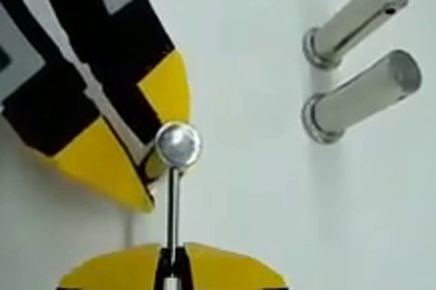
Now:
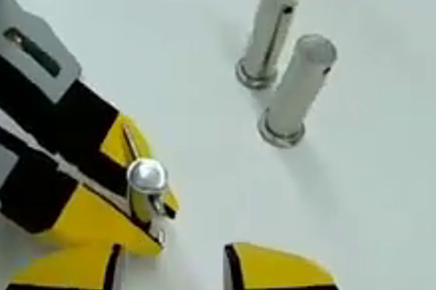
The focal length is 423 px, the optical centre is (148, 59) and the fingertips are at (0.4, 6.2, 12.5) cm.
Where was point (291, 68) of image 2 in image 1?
[368, 73]
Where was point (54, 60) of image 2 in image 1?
out of view
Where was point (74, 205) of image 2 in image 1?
[86, 138]
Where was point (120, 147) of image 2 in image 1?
[160, 90]
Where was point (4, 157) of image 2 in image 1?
[28, 59]
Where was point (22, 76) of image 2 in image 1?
out of view
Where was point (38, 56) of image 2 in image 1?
out of view
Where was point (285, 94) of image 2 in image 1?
[347, 94]
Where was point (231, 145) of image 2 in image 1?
[271, 118]
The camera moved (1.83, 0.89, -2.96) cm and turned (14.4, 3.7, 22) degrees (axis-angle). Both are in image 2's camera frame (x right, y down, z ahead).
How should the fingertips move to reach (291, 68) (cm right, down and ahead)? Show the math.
In image 1: (368, 73)
Lens distortion: too large to triangulate
Depth by eye ≈ 18.9 cm
Right of the camera ≈ 6.7 cm
Down from the camera ≈ 0.4 cm
From the fingertips = (right, down, depth) − fingertips = (6.7, 0.4, 18.9) − (0.4, 6.2, 12.5) = (6.3, -5.8, 6.4) cm
Would closing now pinch that exact spot? no
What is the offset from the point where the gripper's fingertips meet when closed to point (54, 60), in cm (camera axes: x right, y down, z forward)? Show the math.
In image 1: out of view, so can't triangulate
Depth by eye ≈ 16.4 cm
Right of the camera = (x − centre x) × depth ÷ focal length = (54 − 148) × 16.4 ÷ 423 = -3.6 cm
Down from the camera = (y − centre y) × depth ÷ focal length = (60 − 59) × 16.4 ÷ 423 = 0.0 cm
From the fingertips = (right, down, depth) − fingertips = (-3.6, 0.0, 16.4) − (0.4, 6.2, 12.5) = (-4.0, -6.2, 3.9) cm
Would closing now pinch that exact spot? no
